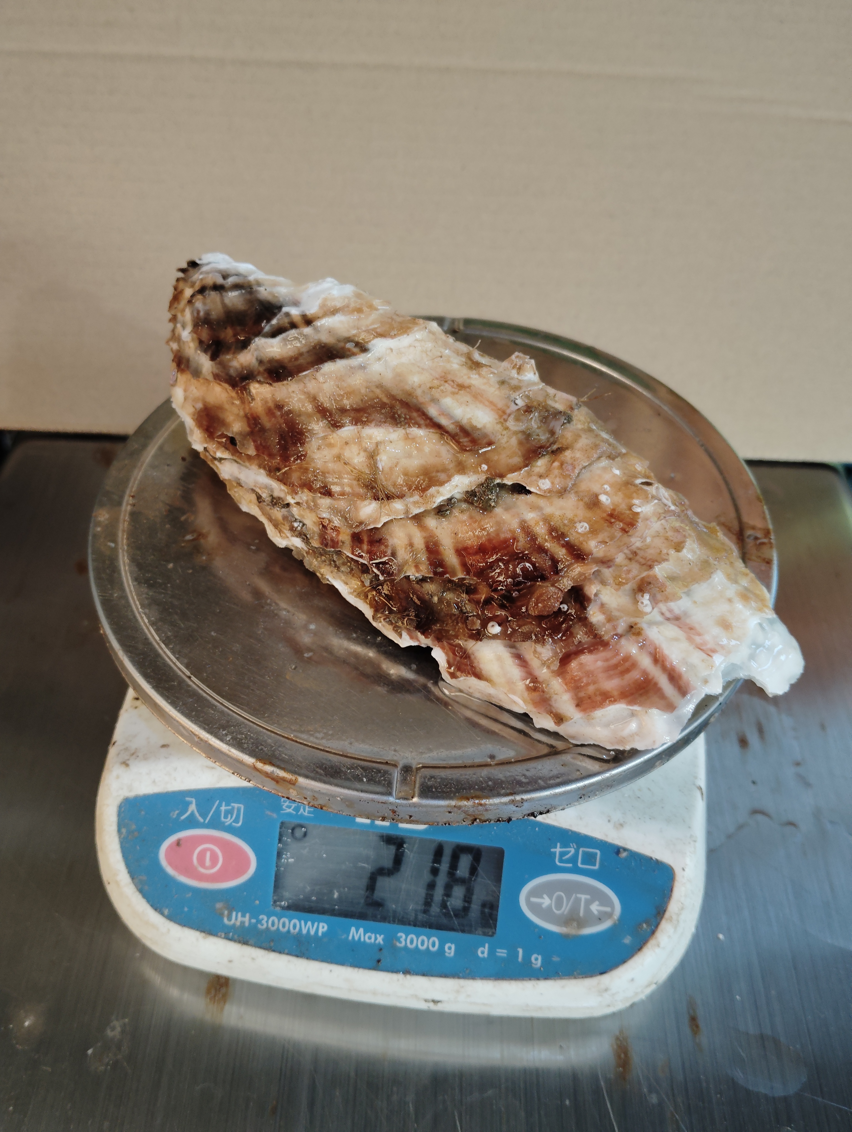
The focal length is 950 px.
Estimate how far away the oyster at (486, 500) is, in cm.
22.2
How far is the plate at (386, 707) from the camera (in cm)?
24.2
